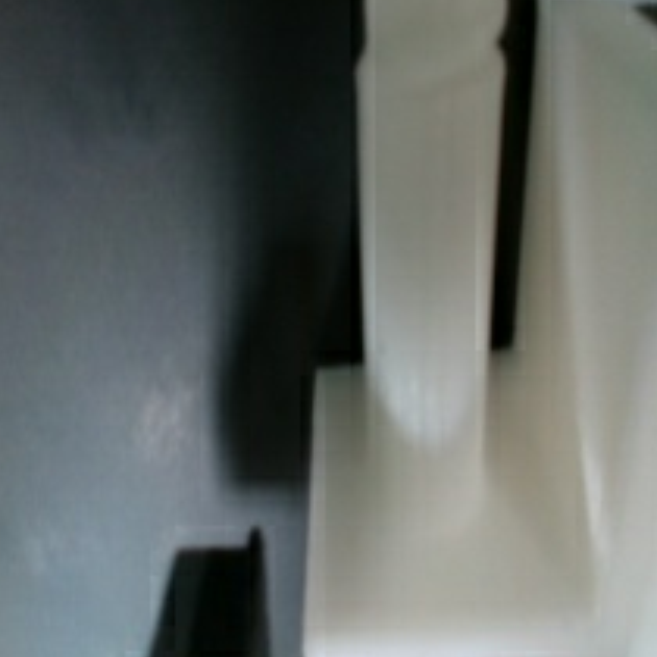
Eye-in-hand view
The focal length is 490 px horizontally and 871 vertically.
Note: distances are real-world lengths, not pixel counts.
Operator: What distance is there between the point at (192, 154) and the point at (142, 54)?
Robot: 0.4 in
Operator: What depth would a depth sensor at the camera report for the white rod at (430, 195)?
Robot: 2.0 in
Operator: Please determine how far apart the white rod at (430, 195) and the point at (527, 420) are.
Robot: 0.9 in
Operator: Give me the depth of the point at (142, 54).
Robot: 2.6 in
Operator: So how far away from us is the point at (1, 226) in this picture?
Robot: 2.9 in
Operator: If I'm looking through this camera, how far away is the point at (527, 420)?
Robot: 2.5 in
